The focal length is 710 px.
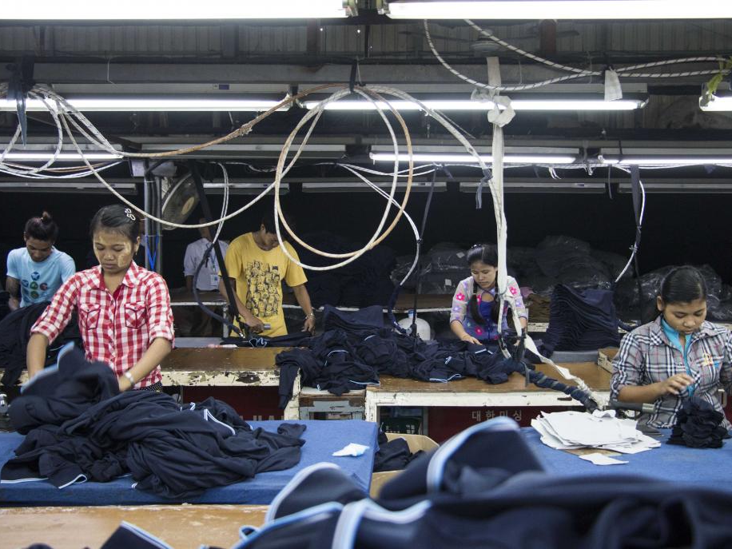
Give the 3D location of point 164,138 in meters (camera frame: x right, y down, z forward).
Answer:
(-1.46, -0.99, 5.16)

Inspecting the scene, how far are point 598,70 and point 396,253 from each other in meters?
5.08

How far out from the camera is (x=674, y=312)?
2924 millimetres

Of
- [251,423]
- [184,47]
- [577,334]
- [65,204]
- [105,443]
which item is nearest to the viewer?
[105,443]

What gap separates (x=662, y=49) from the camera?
22.9 ft

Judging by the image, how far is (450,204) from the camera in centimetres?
863

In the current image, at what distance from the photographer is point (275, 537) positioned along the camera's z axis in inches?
38.6

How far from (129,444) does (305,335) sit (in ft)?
9.60

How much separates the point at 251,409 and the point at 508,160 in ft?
8.87

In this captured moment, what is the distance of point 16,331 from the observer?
450cm

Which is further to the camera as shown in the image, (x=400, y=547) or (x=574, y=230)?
(x=574, y=230)

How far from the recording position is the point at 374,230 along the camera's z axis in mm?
8641

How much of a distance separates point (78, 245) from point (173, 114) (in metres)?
2.47

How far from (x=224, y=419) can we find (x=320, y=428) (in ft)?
1.57

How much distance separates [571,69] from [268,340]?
278 centimetres

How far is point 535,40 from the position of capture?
21.2 feet

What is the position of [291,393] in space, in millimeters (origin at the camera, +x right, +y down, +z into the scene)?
(-423, 675, 4015)

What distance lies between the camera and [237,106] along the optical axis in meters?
3.90

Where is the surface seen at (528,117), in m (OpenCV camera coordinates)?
(1.62, -1.56, 7.00)

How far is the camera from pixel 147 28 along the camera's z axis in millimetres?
7303

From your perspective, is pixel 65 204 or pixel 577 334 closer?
pixel 577 334

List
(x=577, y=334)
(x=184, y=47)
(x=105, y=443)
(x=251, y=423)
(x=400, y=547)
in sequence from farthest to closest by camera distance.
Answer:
(x=184, y=47) → (x=577, y=334) → (x=251, y=423) → (x=105, y=443) → (x=400, y=547)

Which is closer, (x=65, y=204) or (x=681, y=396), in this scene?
(x=681, y=396)
